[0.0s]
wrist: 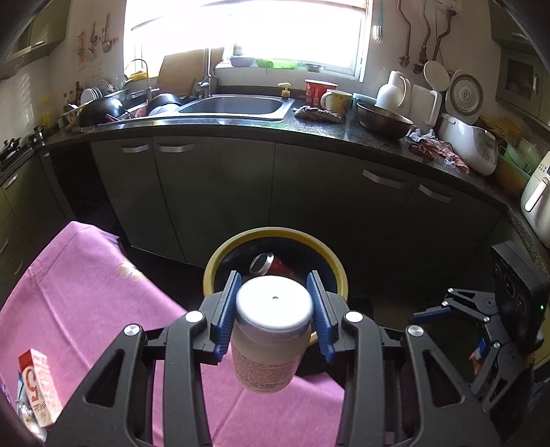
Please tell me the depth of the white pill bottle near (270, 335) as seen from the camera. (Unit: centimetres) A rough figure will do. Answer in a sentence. It's 8 centimeters away.
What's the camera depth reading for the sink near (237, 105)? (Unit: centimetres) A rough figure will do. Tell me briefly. Somewhere near 81 centimeters.
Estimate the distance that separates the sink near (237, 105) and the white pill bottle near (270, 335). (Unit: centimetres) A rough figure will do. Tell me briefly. 94 centimeters
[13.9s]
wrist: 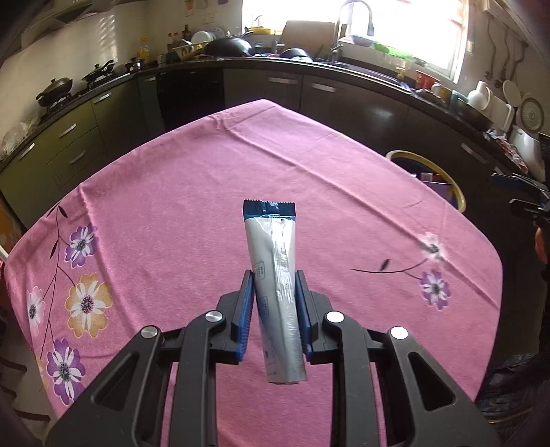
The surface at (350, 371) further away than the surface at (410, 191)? No
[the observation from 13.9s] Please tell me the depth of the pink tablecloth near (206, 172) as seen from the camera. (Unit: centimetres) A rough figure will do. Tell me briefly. 27 centimeters from the camera.
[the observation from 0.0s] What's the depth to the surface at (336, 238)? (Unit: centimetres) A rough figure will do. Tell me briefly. Depth: 69 centimeters.
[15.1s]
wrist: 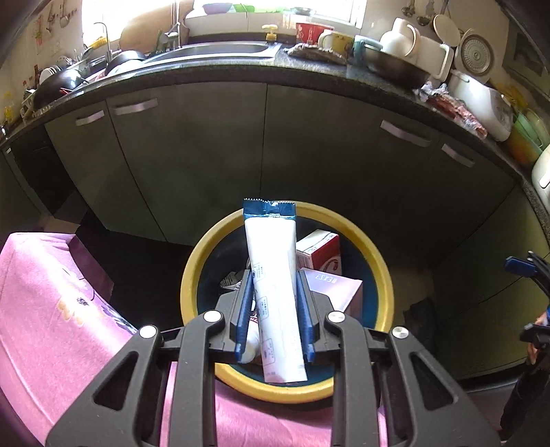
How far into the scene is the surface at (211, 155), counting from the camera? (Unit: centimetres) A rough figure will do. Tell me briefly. About 47 centimeters.
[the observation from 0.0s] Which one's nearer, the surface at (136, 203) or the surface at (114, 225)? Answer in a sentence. The surface at (136, 203) is nearer.
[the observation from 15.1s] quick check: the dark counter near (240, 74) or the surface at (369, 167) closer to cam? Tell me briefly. The dark counter near (240, 74), by the look of it.
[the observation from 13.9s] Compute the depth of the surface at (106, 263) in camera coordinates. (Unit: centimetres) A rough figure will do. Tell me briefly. Approximately 17 centimeters.
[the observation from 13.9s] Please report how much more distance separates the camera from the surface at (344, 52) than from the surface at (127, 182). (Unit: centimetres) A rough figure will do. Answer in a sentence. The surface at (344, 52) sits 62 centimeters further back.
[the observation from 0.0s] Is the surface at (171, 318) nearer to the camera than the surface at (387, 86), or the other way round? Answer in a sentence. That would be the surface at (171, 318).
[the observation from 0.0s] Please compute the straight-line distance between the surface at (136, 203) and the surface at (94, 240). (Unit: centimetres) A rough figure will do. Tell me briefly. roughly 58 centimeters
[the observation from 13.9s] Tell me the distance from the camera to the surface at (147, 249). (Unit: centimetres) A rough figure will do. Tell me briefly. 18 centimeters from the camera.
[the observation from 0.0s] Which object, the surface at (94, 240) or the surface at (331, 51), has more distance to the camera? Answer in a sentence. The surface at (331, 51) is further away.
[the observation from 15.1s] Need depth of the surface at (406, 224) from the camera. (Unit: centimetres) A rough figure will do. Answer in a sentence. It's roughly 60 centimeters from the lens.
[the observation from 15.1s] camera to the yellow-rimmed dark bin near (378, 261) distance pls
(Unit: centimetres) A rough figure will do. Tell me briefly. Somewhere near 23 centimeters.
